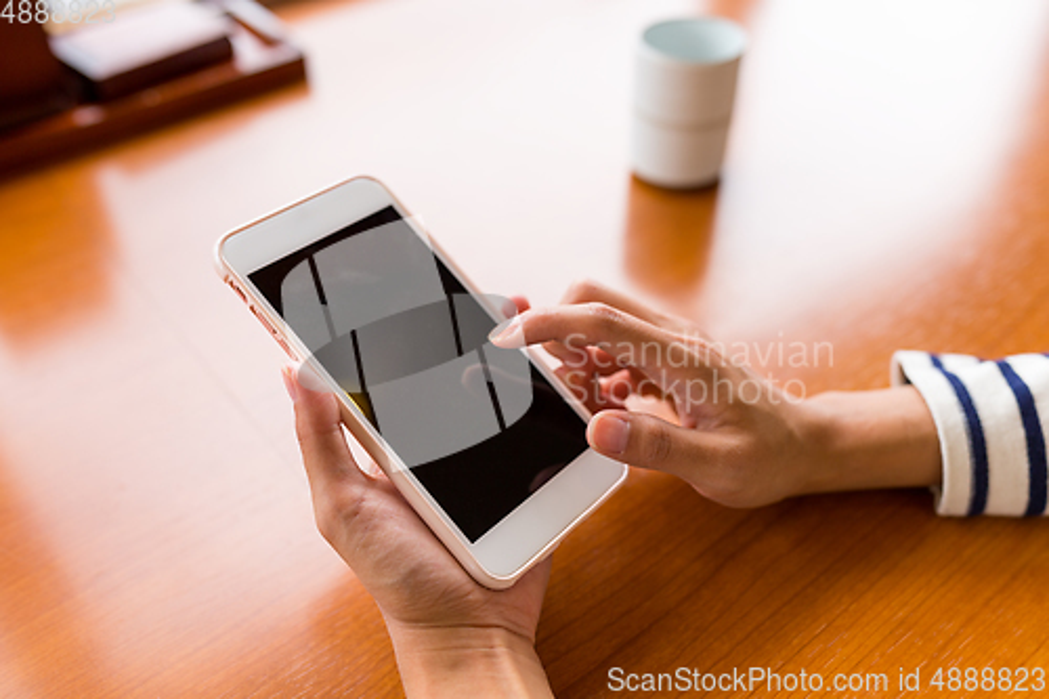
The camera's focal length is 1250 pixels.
> Which of the point at (995, 372) and the white ceramic cup at (684, 99) is the camera farther from?
the white ceramic cup at (684, 99)
> What distance is the point at (771, 87) from the camera at?
roughly 0.825 metres
> Ranking the point at (846, 578) and the point at (955, 152) by distance from the camera, which comes out farther?
the point at (955, 152)
> How far is the white ceramic cup at (684, 99) to the point at (955, 152)?
roughly 0.197 metres
> I'd like to know the distance between the point at (846, 578) and the point at (995, 372).
roughly 0.117 metres
